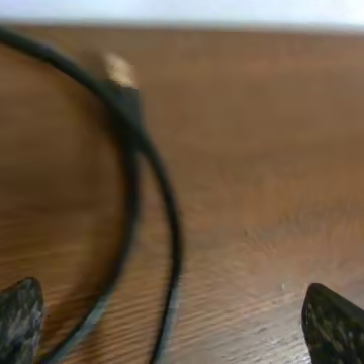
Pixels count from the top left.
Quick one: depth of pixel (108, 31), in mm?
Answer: 163 mm
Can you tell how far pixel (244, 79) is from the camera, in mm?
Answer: 191 mm
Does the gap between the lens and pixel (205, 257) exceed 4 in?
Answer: yes
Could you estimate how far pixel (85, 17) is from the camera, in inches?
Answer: 6.1 in
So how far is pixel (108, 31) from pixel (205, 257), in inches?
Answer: 4.8 in
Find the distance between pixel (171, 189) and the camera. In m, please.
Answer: 0.161 m
